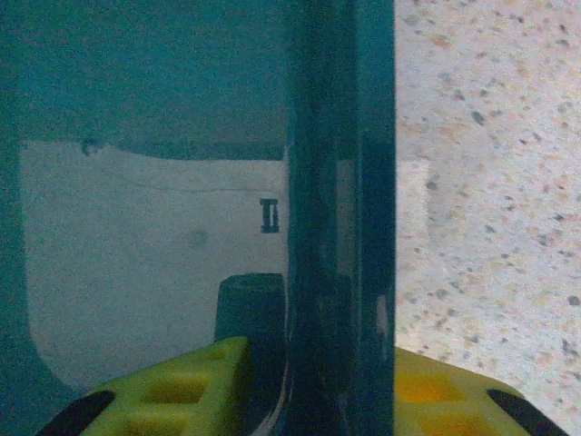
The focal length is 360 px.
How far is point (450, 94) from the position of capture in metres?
0.114

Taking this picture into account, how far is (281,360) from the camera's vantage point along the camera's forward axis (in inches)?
4.39

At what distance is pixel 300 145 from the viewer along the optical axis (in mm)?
111

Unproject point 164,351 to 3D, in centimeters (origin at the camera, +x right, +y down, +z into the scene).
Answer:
(-4.0, 4.1, 11.2)

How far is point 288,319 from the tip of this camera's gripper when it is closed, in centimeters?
1.9

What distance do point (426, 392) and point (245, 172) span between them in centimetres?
7.7

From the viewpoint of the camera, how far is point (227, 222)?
0.369 feet

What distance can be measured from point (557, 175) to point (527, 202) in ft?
0.042

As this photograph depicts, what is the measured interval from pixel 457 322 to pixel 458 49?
0.088 m

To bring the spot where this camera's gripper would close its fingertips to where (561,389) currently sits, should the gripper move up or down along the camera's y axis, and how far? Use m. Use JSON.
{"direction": "down", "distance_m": 0.020}

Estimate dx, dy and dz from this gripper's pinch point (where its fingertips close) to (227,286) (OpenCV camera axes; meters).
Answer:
(-0.022, -0.014, 0.019)

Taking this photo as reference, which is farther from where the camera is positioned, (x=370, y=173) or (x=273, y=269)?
(x=273, y=269)

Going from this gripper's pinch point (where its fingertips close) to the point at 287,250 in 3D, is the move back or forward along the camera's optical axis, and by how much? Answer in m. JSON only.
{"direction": "forward", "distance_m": 0.019}

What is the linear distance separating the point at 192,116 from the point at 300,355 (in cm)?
8.3

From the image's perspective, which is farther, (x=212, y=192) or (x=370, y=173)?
(x=212, y=192)

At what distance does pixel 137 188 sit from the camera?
11.3 cm

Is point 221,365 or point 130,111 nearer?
point 221,365

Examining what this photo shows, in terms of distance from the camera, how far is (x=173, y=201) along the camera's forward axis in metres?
0.113

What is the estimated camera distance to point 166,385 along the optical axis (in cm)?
7.0

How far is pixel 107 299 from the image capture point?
11.3 cm

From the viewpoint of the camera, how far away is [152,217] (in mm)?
113

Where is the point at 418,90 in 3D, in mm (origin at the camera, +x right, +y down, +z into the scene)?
(41, -42, 114)

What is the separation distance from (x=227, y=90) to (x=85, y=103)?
1.80 inches

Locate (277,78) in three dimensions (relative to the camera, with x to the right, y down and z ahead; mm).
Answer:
(-5, -45, 112)
